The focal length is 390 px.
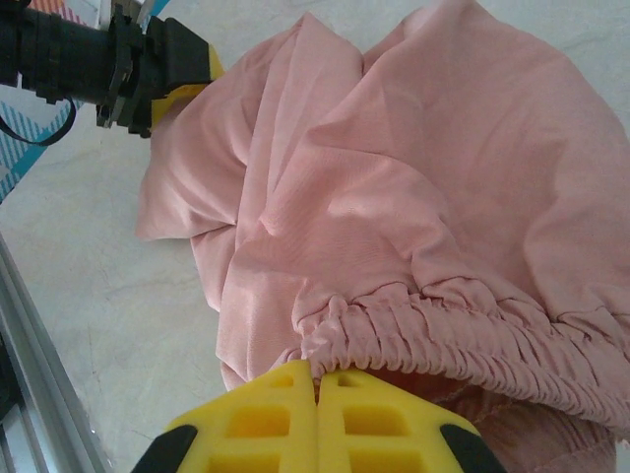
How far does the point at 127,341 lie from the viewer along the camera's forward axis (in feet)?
1.097

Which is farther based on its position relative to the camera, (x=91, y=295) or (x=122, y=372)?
(x=91, y=295)

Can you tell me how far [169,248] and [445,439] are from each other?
33.7 centimetres

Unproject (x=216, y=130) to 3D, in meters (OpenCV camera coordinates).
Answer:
(-0.069, -0.078, 0.281)

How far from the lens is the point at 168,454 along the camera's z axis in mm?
56

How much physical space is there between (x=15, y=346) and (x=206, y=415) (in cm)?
44.5

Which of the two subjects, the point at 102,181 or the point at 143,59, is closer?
the point at 143,59

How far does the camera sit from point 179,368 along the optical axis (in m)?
0.298

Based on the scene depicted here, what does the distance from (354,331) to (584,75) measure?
0.268 m

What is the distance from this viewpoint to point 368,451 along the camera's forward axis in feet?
0.188

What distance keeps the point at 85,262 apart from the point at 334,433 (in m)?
0.426

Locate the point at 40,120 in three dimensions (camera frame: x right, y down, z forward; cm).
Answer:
(-43.9, -19.1, 62.4)

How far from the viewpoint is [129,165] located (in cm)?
45.0

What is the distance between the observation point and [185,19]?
543 mm

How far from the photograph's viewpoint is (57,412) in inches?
13.24

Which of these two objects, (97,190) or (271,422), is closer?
(271,422)

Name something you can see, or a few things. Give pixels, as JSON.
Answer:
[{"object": "gathered waistband", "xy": [443, 326]}]

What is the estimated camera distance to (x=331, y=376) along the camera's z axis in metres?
0.082
